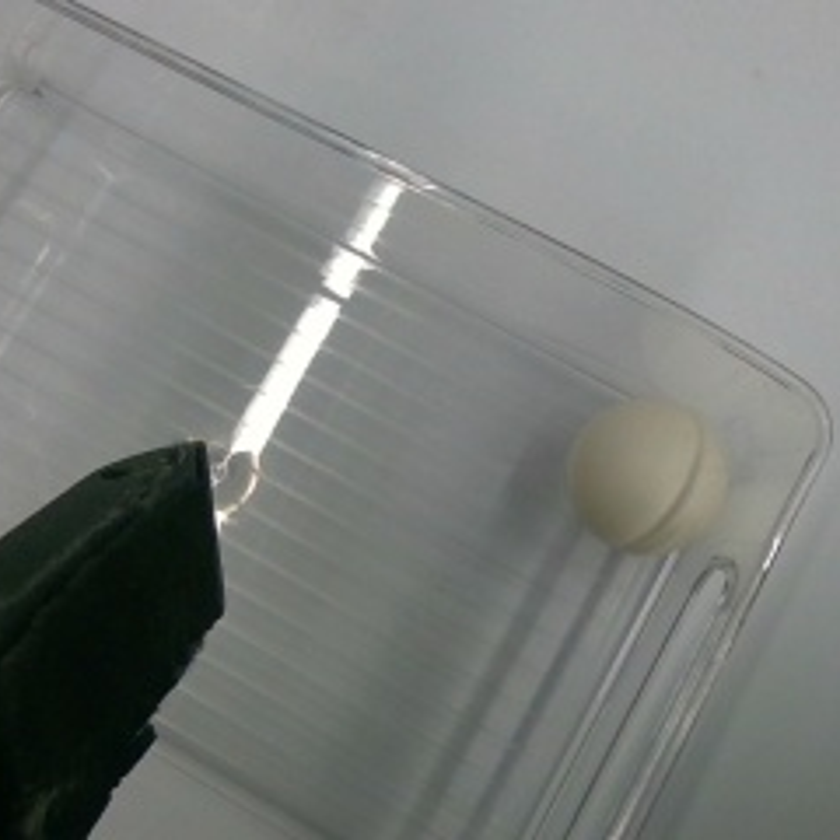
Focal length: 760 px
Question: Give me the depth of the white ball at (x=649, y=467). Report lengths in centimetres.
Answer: The depth is 17.9 centimetres.

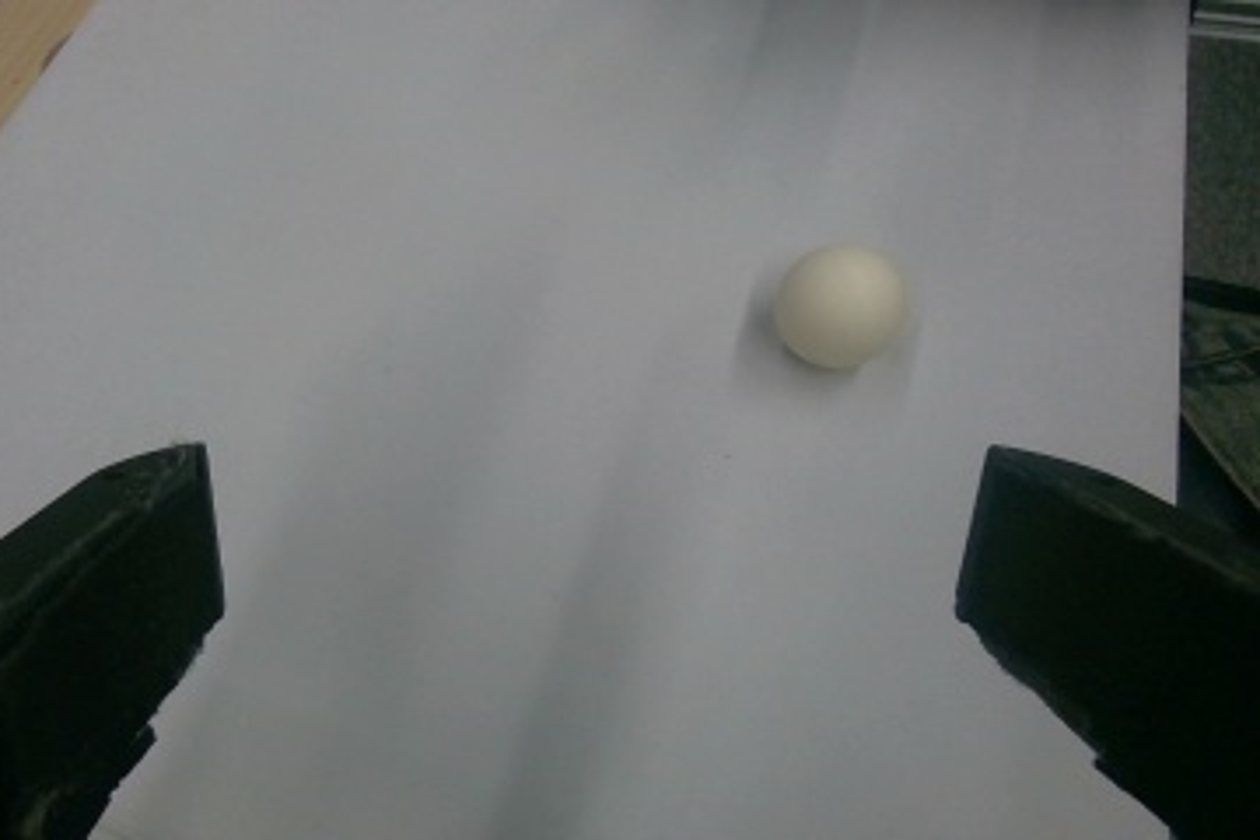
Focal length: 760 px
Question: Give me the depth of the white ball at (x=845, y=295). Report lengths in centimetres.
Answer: The depth is 23.3 centimetres.

